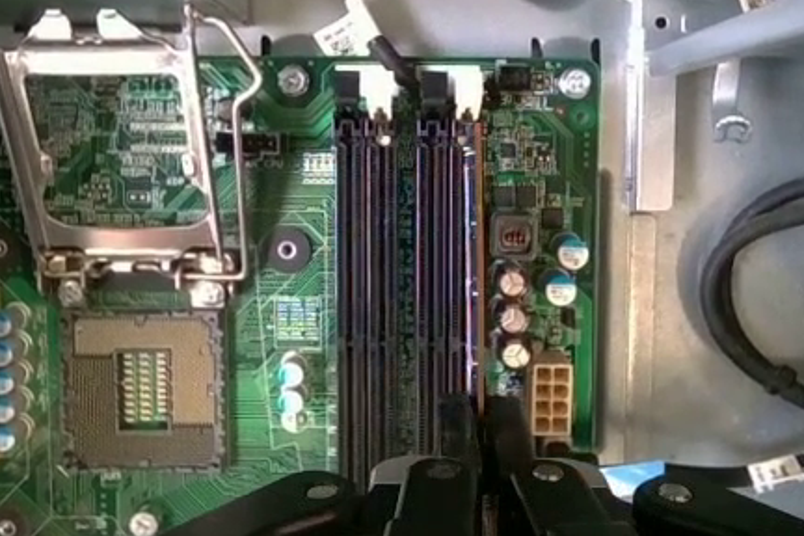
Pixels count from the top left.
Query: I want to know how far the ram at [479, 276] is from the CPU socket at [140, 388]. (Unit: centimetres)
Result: I get 9 cm.
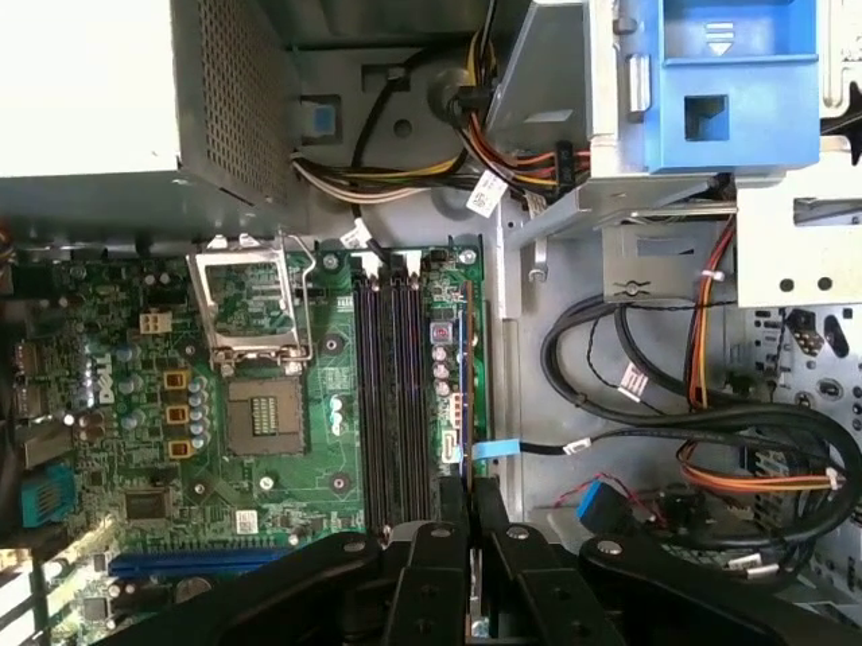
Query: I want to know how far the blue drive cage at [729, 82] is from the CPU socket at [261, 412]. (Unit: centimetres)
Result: I get 25 cm.
